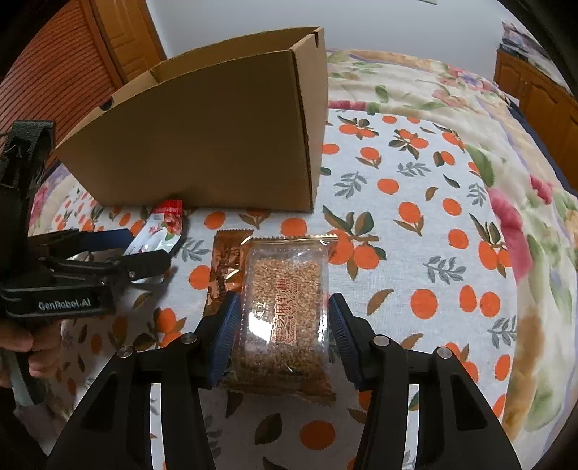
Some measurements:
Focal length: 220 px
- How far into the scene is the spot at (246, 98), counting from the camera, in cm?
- 9.9 cm
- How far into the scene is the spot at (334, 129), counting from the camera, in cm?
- 24.3 cm
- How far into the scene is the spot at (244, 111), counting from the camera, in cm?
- 10.7 cm
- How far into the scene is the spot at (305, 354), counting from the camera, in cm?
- 9.5 cm
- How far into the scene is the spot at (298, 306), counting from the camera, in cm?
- 10.9 cm
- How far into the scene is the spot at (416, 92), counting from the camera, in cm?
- 34.9 cm
